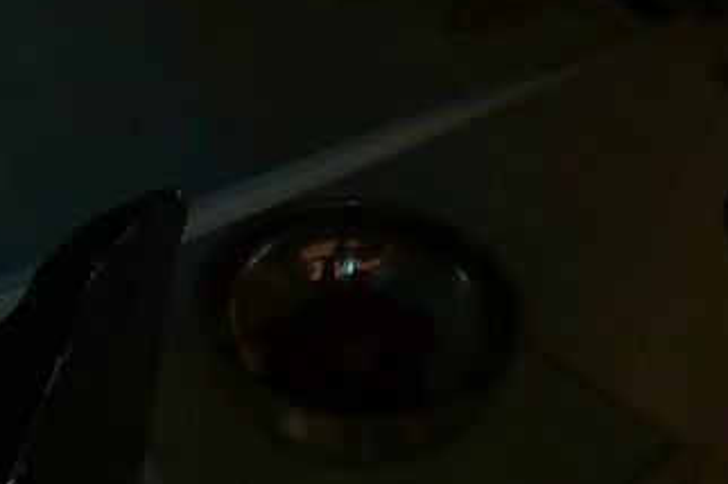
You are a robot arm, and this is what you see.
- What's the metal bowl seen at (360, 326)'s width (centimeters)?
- 16.8 centimeters
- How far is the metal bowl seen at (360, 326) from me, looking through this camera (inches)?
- 20.4 inches
